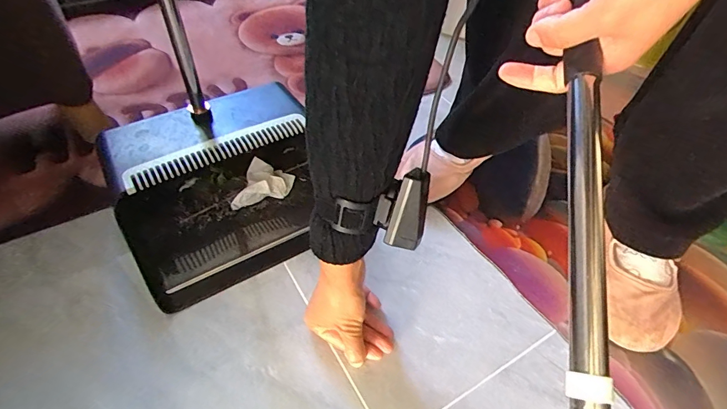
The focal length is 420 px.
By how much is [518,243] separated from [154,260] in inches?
18.15

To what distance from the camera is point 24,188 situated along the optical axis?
0.58m

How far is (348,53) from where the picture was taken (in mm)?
268

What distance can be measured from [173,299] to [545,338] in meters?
0.43

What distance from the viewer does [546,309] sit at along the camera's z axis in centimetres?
49.2

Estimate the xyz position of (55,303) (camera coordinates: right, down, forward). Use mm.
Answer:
(-350, 112, 472)

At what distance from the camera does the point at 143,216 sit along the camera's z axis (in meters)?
0.53

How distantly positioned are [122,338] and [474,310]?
1.308ft

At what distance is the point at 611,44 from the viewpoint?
0.26 metres

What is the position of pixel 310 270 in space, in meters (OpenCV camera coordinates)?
(-0.066, 0.082, 0.516)

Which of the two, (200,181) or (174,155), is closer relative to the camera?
(174,155)

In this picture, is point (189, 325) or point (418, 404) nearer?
point (418, 404)

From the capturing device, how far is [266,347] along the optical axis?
450 mm

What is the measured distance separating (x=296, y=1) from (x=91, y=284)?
2.613 ft

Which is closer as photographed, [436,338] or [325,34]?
[325,34]

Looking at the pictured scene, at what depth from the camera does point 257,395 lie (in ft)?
1.38

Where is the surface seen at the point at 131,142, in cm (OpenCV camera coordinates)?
(-29.2, -7.8, 52.4)

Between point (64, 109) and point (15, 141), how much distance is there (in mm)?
106

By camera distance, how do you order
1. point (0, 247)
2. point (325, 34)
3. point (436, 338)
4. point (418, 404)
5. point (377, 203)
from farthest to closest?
point (0, 247) → point (436, 338) → point (418, 404) → point (377, 203) → point (325, 34)

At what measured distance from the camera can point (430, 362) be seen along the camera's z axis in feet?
1.47

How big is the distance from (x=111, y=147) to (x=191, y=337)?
0.26 metres

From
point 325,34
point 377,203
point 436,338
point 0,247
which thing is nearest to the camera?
point 325,34

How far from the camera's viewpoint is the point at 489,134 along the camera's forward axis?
0.56m
